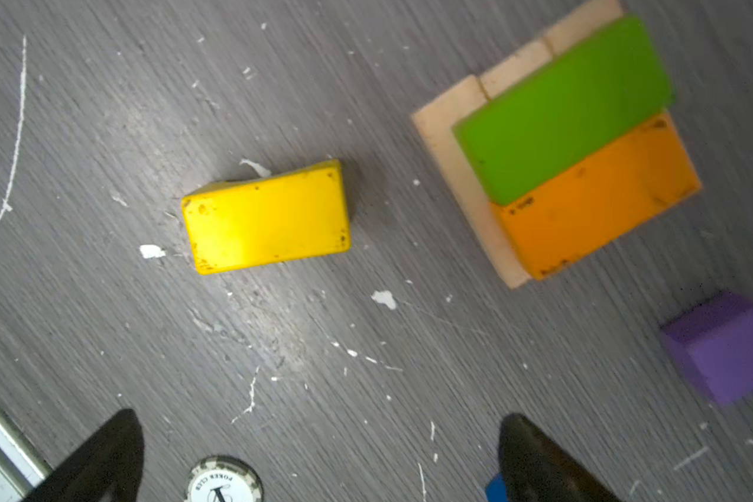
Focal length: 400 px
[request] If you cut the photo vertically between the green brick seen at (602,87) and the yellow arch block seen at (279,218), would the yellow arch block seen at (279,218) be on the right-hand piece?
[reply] No.
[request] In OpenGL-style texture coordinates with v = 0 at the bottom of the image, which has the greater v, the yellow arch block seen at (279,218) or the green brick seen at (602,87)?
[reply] The green brick.
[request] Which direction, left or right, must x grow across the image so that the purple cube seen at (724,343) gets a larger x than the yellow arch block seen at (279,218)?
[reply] Right.
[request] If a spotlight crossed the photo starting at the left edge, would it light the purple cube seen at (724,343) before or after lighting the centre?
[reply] After.
